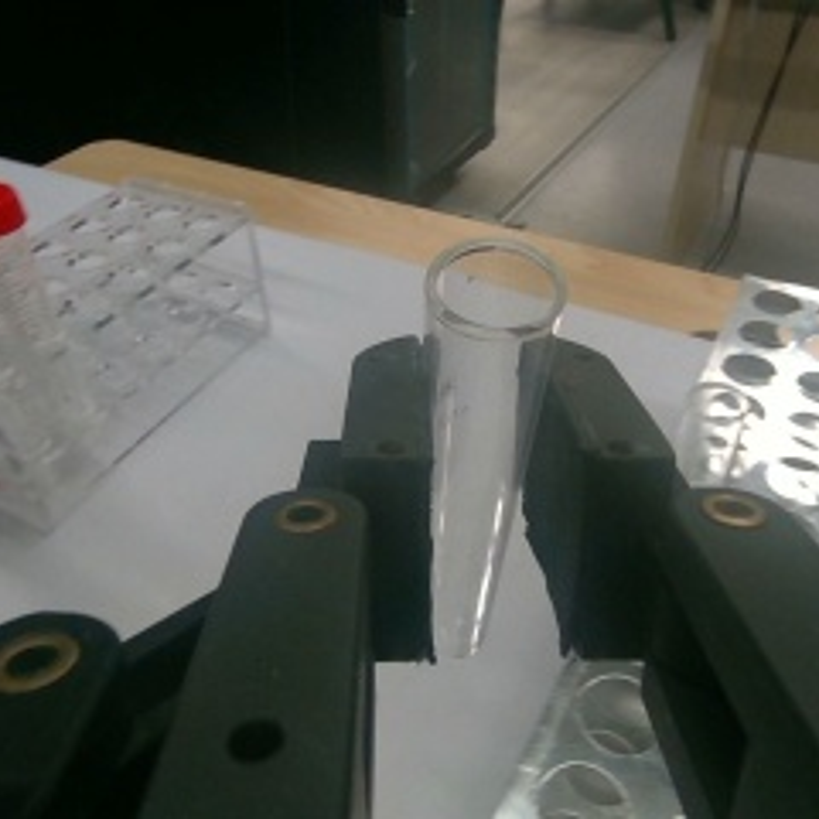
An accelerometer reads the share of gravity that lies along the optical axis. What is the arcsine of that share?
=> 42°
